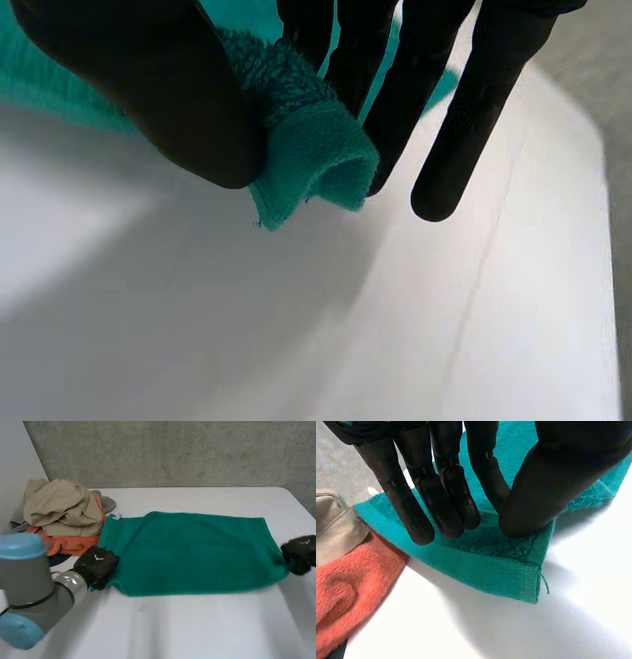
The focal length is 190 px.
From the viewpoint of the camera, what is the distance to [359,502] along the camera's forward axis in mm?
596

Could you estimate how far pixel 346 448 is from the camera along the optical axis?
54.5 cm

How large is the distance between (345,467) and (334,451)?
0.141 feet

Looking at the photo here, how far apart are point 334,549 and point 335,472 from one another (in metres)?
0.455

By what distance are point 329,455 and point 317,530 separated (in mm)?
452

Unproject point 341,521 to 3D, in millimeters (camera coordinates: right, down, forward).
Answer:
(-150, -23, 218)

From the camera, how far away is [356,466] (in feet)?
1.873

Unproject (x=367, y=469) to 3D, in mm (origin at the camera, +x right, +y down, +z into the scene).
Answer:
(-329, -220, 589)

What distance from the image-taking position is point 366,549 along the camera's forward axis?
227 millimetres

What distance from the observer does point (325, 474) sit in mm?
531

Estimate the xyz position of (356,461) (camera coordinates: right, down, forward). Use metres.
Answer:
(-0.349, -0.235, 0.567)

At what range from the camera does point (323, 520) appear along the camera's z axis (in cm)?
20.9

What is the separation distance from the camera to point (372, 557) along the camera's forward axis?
22.3 centimetres

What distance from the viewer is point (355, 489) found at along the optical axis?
583 millimetres

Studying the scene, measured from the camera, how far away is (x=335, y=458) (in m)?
0.536
